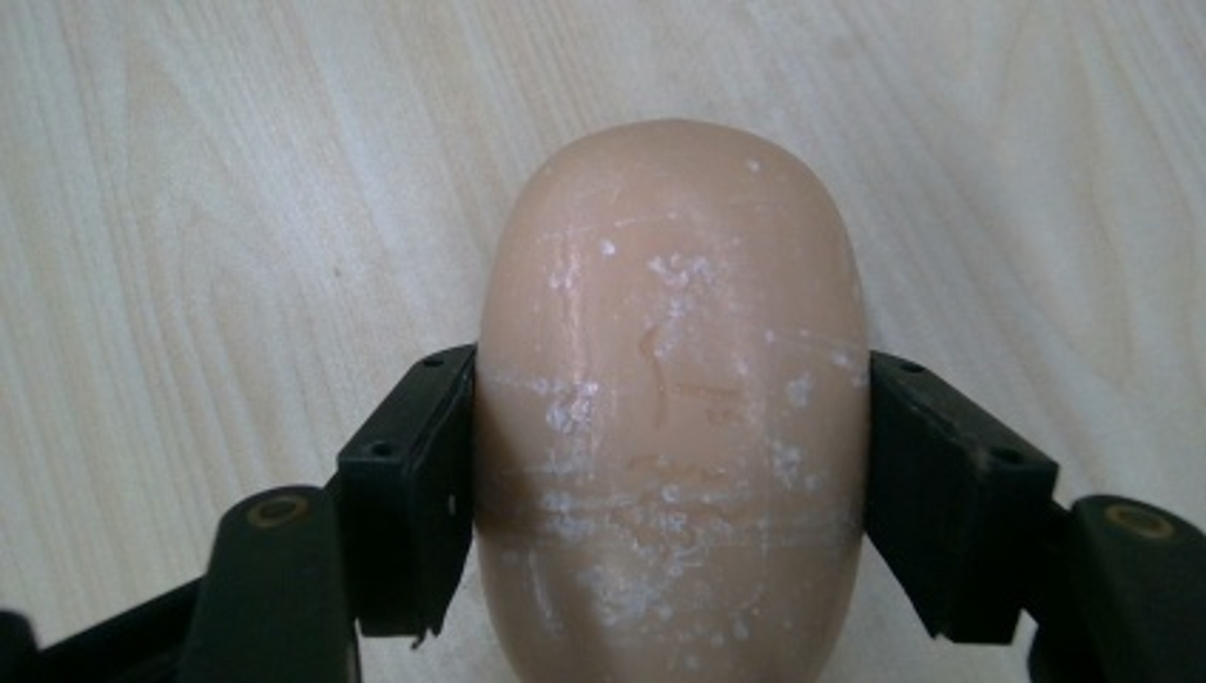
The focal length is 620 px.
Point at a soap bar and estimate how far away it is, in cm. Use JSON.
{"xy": [672, 399], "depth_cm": 7.1}
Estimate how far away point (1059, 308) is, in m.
0.128
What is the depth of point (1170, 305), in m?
0.127
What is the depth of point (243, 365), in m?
0.132
